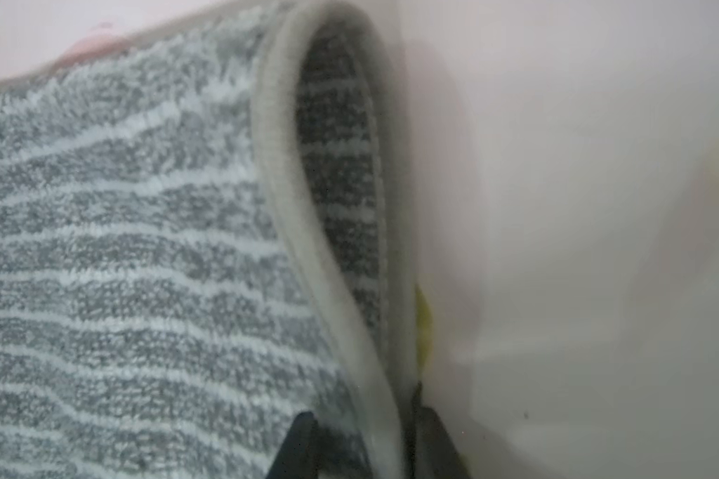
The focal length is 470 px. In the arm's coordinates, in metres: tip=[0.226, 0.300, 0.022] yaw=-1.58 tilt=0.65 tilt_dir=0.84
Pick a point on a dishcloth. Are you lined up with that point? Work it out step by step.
Dishcloth: pixel (102, 272)
Spot straight below the gripper: (362, 439)
Error right in the picture ≈ -0.075 m
Error up in the picture ≈ 0.022 m
Picture right, in the arm's axes = (cos(yaw), sin(yaw)) = (cos(-1.58), sin(-1.58)) = (-0.009, -1.000)
Picture up, in the arm's axes = (-sin(yaw), cos(yaw)) = (1.000, -0.009)
Move = error right × picture right + error up × picture up = -0.075 × (-0.009, -1.000) + 0.022 × (1.000, -0.009) = (0.023, 0.075) m
Goal = tip + move = (0.226, 0.300) + (0.023, 0.075) = (0.249, 0.375) m
Distance to move = √(0.023² + 0.075²) = 0.078 m
Lined up (within 0.02 m)? 0.078 ≥ 0.02, so no
